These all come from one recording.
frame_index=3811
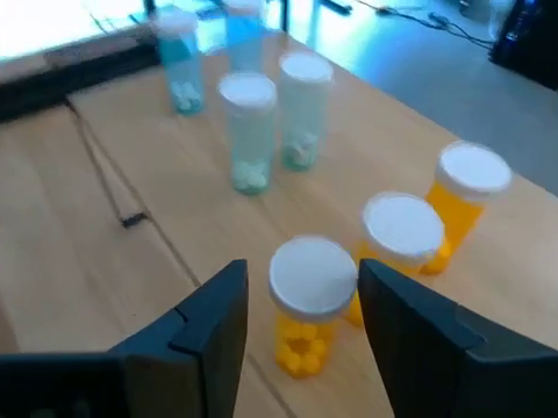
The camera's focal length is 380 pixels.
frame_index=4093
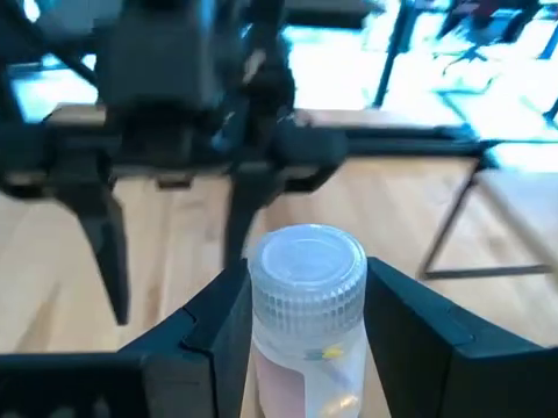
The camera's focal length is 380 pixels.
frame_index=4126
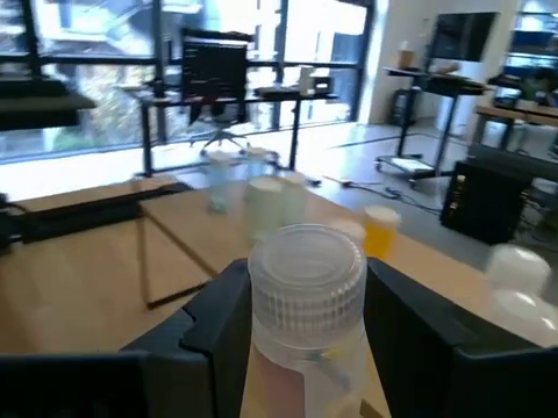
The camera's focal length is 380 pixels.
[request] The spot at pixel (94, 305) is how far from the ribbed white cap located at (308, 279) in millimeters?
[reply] A string stretched from the ribbed white cap located at (308, 279) to the spot at pixel (94, 305) would measure 459 mm.
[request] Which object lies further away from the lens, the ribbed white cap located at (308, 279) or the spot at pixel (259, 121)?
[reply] As for the ribbed white cap located at (308, 279) and the spot at pixel (259, 121), the farther away is the spot at pixel (259, 121).
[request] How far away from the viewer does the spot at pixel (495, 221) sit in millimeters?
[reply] The camera sees the spot at pixel (495, 221) at a depth of 2589 mm.
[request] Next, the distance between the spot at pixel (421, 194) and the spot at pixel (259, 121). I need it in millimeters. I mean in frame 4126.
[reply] The estimated distance from the spot at pixel (259, 121) to the spot at pixel (421, 194) is 1888 mm.
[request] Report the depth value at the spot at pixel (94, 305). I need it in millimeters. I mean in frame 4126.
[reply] The spot at pixel (94, 305) sits 472 mm from the camera.
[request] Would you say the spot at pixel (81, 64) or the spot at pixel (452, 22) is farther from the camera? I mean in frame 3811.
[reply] Comparing how far the spot at pixel (81, 64) and the spot at pixel (452, 22) are from the camera, the farther is the spot at pixel (452, 22).
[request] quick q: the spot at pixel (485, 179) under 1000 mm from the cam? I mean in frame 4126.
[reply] no
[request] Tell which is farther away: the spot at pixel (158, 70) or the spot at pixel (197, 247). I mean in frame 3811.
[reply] Of the spot at pixel (158, 70) and the spot at pixel (197, 247), the more remote from the camera is the spot at pixel (158, 70).
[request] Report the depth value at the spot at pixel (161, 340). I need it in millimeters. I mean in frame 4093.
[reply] Seen from the camera, the spot at pixel (161, 340) lies at a depth of 61 mm.
